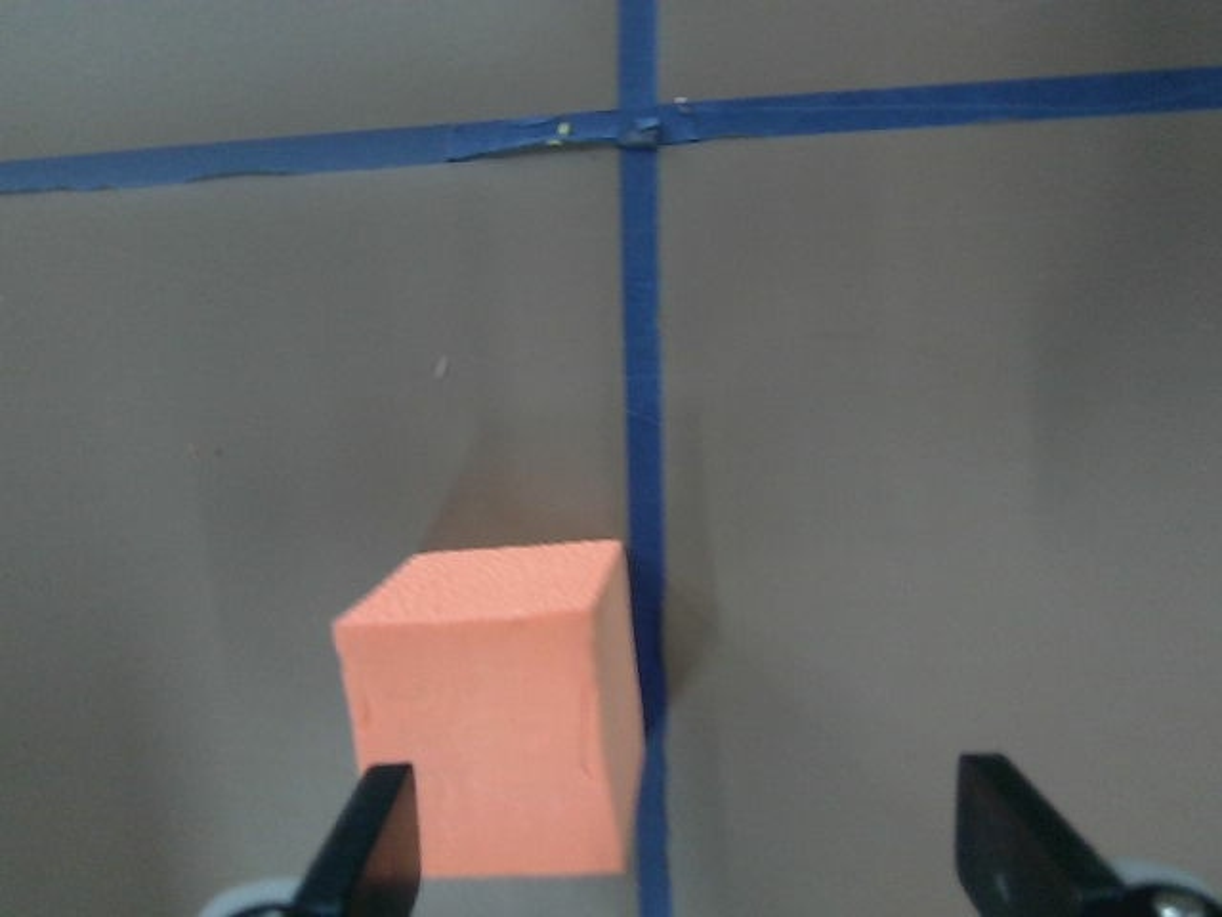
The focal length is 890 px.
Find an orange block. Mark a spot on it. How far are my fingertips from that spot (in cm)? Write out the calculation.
Where the fingertips would meet: pixel (680, 781), depth ≈ 16.0 cm
Orange block: pixel (489, 660), depth ≈ 19.2 cm
Ahead = object depth − fingertip depth = 19.2 − 16.0 = 3.2 cm
Right of the fingertips ≈ -3.9 cm
Down from the fingertips ≈ -1.5 cm
Total distance = √(ahead² + right² + down²) = √(3.2² + (-3.9)² + (-1.5)²) = 5.3 cm
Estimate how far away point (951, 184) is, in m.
0.222
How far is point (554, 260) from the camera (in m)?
0.235
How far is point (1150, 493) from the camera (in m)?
0.230
